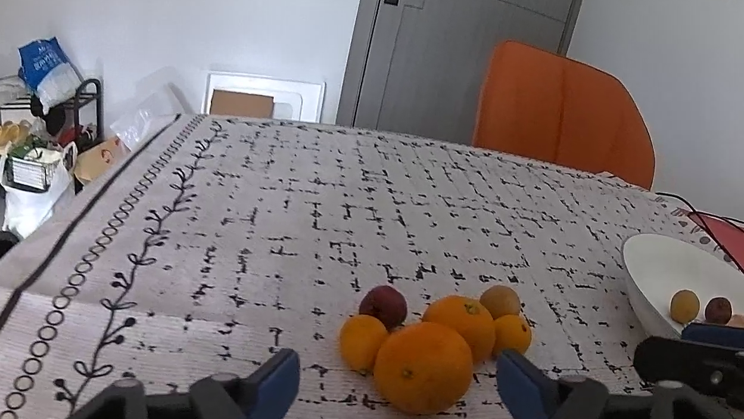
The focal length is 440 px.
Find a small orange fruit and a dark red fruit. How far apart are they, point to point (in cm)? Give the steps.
Small orange fruit: pixel (456, 312), depth ~ 21.3 cm
Dark red fruit: pixel (383, 304), depth ~ 22.6 cm
Difference across the image ~ 3.6 cm
Depth difference = 22.6 - 21.3 = 1.3 cm
Distance = sqrt(difference across the image**2 + depth difference**2) = sqrt(3.6**2 + 1.3**2) = 3.8 cm
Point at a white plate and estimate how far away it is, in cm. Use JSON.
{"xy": [661, 266], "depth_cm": 33.9}
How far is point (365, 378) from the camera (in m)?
0.203
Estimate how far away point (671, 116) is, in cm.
112.7
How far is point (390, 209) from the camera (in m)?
0.352
